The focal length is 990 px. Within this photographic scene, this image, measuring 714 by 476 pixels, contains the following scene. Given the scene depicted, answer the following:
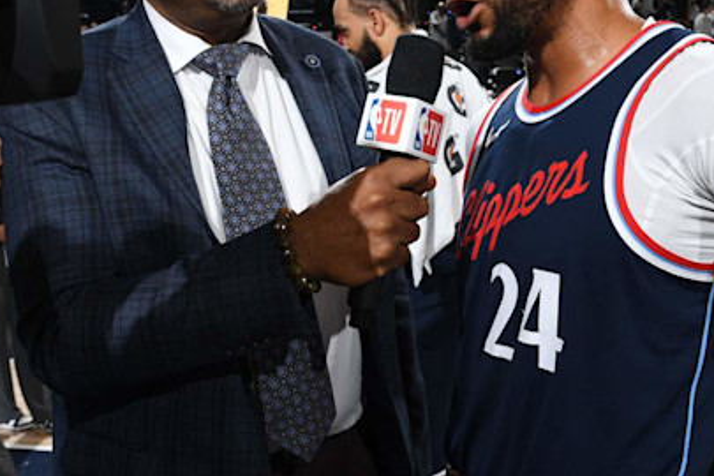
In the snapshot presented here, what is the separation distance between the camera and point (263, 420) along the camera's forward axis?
1.53 meters

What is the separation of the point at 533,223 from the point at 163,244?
1.83 ft

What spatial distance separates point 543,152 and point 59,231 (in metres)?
0.72

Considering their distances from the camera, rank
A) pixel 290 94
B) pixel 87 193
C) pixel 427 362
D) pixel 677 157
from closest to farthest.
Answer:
1. pixel 677 157
2. pixel 87 193
3. pixel 290 94
4. pixel 427 362

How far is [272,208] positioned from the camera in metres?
1.63

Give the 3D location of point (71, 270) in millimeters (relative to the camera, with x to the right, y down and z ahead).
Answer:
(-414, 47, 1492)

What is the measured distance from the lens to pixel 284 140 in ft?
5.77

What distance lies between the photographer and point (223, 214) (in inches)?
64.0

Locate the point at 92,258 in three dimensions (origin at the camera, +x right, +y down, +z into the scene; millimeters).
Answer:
(-386, 29, 1499)

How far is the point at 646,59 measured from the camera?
1409 mm

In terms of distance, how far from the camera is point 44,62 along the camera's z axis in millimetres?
888

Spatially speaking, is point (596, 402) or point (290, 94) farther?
point (290, 94)

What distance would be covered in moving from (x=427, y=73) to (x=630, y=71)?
30 cm

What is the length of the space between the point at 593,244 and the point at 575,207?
2.4 inches

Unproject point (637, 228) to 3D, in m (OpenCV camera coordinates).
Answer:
(0.37, -0.01, 1.30)

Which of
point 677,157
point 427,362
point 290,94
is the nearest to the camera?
point 677,157

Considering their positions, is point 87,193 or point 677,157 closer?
point 677,157

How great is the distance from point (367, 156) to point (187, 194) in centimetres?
38

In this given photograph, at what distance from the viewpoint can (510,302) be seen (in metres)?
1.45

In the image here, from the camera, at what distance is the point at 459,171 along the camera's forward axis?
12.5 ft

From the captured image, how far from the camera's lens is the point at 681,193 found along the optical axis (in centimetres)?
128

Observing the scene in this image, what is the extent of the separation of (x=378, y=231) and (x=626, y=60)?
0.48 meters

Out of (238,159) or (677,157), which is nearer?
(677,157)
